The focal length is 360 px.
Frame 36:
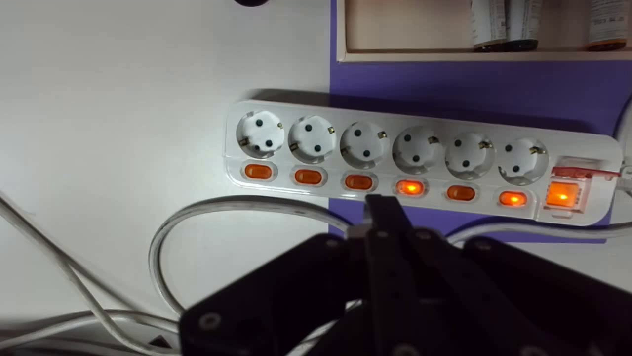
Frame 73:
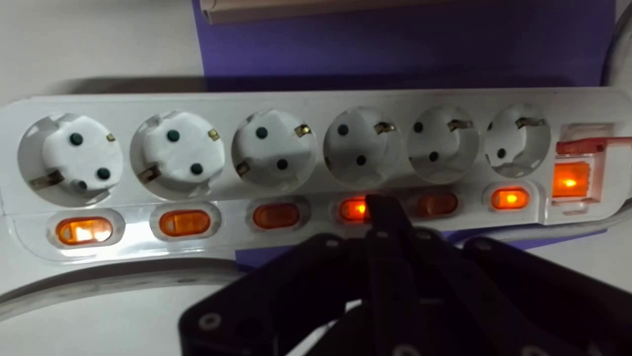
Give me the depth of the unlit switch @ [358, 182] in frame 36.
29.8 centimeters.
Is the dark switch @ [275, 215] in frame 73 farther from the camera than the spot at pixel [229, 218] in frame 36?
Nope.
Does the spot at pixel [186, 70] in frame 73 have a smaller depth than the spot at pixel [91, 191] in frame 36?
Yep.
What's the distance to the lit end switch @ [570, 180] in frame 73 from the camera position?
20.2 centimeters.
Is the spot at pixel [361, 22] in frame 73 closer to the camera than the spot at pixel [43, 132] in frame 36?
Yep.
